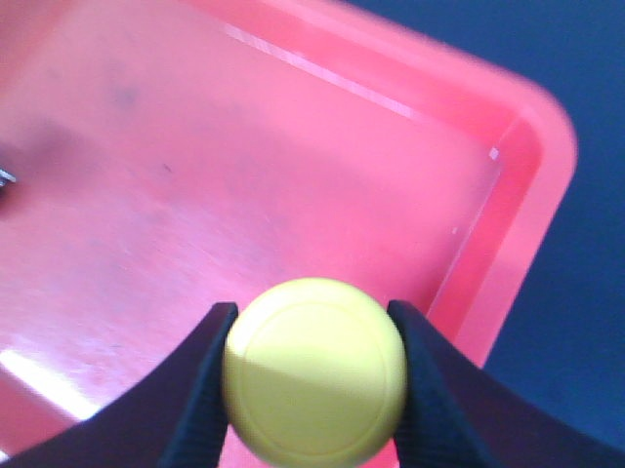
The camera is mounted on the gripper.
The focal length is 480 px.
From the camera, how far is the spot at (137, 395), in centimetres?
Roughly 7.7 cm.
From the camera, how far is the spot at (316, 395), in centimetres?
Roughly 9.4 cm.
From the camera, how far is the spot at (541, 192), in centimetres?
Roughly 21.9 cm.
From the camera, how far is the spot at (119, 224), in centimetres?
Roughly 25.9 cm.
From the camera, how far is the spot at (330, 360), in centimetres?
Roughly 9.6 cm.
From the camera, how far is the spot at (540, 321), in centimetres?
Roughly 23.2 cm.
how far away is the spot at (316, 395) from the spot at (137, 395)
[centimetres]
Roughly 3.4 cm.
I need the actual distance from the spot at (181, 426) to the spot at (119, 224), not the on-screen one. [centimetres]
Roughly 20.7 cm.
